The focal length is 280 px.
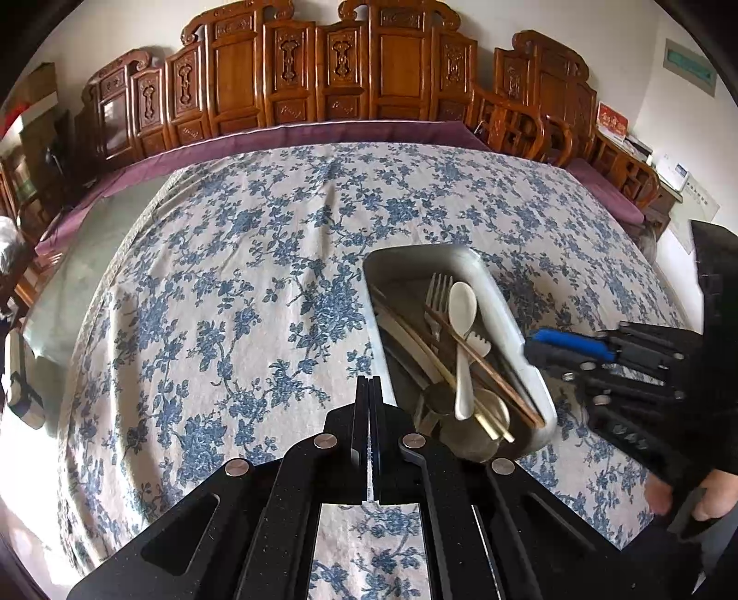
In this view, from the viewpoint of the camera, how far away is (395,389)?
239mm

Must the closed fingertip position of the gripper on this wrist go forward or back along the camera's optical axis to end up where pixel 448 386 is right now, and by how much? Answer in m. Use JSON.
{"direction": "forward", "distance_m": 0.093}

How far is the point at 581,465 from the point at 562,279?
25.5cm

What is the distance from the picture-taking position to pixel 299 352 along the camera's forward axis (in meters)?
0.259

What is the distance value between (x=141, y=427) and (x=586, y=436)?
454 mm

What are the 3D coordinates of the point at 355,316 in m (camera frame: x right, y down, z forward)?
(-0.013, 0.003, 0.286)

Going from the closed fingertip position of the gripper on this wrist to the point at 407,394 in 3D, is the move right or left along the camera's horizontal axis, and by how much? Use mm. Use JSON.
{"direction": "right", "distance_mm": 33}

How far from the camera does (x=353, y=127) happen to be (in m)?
0.912

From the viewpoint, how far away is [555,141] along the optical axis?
2.270ft

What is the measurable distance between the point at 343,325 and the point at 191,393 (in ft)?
0.552

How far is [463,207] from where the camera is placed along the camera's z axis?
0.417 m

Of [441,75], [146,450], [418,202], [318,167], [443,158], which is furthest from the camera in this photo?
[441,75]

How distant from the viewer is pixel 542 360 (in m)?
0.153

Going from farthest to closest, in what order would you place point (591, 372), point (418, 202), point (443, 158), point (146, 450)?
point (443, 158) → point (418, 202) → point (146, 450) → point (591, 372)

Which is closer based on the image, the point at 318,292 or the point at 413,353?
the point at 413,353

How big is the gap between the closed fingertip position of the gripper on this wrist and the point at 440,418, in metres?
0.113

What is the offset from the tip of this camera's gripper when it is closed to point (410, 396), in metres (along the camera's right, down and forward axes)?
(0.036, 0.036, 0.105)

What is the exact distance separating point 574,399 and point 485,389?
0.413ft

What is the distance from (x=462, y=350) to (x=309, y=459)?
0.197 m

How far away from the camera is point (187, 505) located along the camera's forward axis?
4.8 centimetres

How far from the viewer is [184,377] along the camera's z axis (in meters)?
0.235

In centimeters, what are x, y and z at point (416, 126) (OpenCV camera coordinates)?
(19.3, -75.2, 94.6)

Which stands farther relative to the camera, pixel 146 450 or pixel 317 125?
pixel 317 125

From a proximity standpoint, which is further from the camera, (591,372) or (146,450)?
(146,450)

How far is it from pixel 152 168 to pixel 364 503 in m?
1.309

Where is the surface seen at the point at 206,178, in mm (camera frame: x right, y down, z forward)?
(-326, -273, 458)

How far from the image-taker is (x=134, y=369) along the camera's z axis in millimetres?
231
